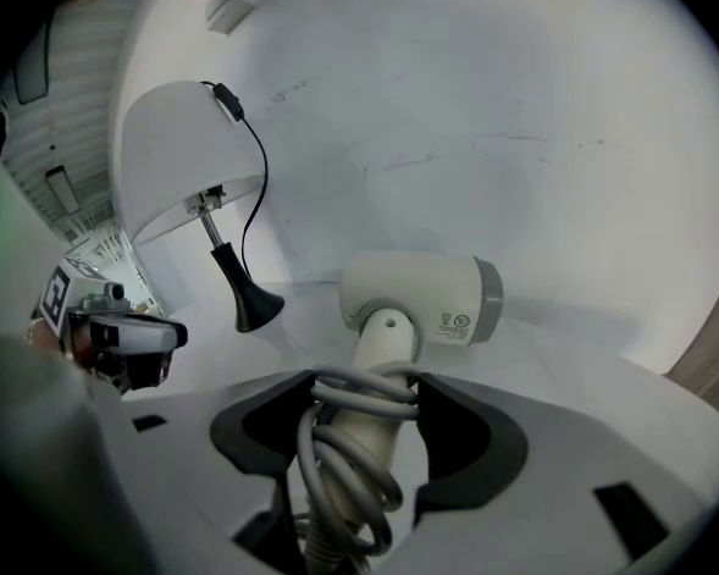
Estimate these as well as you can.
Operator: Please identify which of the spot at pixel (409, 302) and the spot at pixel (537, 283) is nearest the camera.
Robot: the spot at pixel (409, 302)
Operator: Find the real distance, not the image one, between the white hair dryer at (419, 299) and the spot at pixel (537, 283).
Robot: 235 millimetres
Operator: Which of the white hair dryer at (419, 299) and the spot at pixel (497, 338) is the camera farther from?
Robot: the spot at pixel (497, 338)
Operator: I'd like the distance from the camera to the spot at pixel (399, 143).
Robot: 181 millimetres
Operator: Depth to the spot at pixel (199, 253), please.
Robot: 535 millimetres
